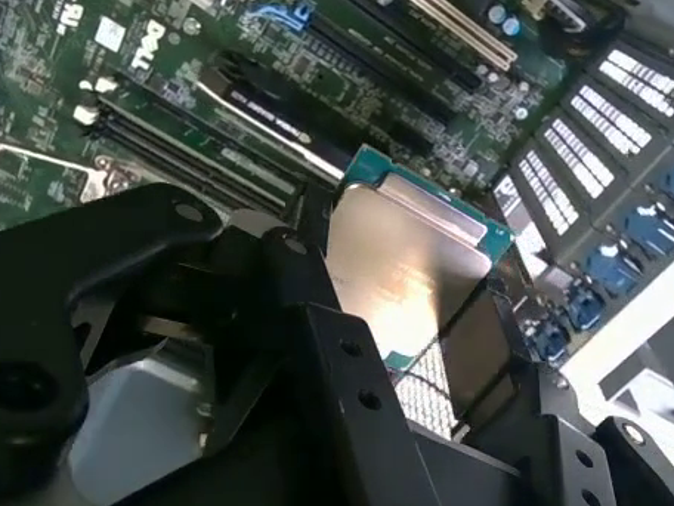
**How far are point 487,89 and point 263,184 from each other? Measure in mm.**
132 mm.

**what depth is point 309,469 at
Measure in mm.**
73 mm.

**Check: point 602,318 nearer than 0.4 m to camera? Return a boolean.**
True

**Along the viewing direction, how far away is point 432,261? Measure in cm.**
14.8 cm.

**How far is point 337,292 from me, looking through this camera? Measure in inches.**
5.9 in.

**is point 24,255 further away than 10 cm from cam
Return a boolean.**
False

